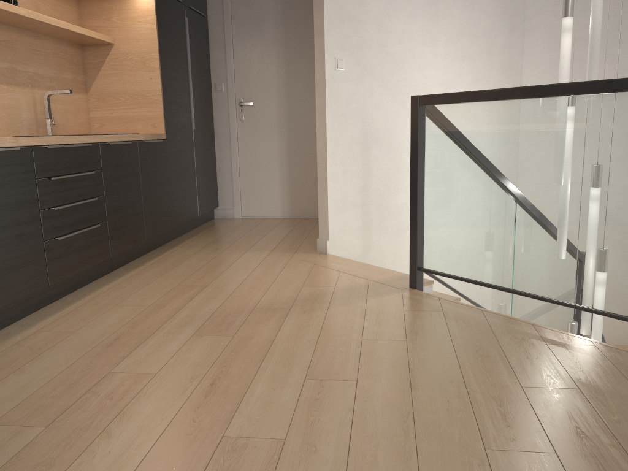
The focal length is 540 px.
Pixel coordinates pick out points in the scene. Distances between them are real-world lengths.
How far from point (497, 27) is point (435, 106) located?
2398mm

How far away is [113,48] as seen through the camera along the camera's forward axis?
4.06 m

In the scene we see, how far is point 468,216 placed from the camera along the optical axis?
2585 millimetres

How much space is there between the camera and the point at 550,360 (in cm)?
198

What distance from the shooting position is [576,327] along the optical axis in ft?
11.4

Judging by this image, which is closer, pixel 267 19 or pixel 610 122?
pixel 610 122

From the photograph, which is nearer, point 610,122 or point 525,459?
point 525,459

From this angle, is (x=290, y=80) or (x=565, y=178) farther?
(x=290, y=80)

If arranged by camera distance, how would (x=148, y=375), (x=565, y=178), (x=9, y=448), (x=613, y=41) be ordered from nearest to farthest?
(x=9, y=448) → (x=148, y=375) → (x=565, y=178) → (x=613, y=41)

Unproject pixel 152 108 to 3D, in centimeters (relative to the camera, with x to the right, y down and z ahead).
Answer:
(-122, -96, 410)

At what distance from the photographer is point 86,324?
248 centimetres

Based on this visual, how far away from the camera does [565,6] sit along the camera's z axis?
10.3ft

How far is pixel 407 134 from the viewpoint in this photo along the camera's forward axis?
4.07m

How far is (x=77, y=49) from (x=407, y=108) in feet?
8.13

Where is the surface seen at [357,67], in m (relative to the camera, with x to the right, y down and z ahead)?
(0.29, -1.14, 3.69)

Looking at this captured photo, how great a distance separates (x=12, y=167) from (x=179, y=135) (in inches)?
80.7

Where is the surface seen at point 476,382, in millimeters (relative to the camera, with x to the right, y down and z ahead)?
(547, 493, 1827)

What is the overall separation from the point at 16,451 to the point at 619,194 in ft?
7.10

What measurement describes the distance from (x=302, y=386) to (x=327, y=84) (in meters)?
2.28

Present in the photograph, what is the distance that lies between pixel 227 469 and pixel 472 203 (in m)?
1.69

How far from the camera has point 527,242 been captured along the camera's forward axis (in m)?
2.36

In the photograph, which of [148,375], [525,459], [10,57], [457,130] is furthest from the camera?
[10,57]

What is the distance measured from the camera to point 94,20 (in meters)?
4.03
